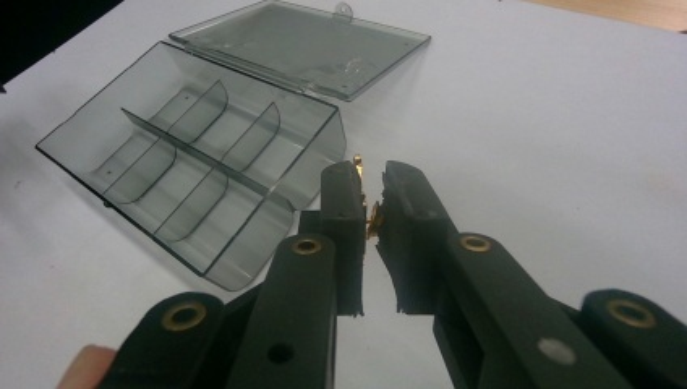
**The compartment box located at (235, 243): less than 0.3 m from camera? Return JSON.**
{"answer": true}

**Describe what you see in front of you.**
My black gripper jaws reach in from the bottom of the view, with a small gold-coloured item between their tips. Beyond them, a see-through grey plastic box with its lid open lies on a white surface, and its sections look empty. A fingertip shows at the lower left.

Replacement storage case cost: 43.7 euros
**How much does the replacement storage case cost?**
The replacement storage case costs 43.7 euros.

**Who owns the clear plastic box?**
I can't tell from the photo who owns it.

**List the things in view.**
I can see a see-through plastic box with an open lid, a small gold-coloured item, black gripper jaws, a fingertip and a white surface.

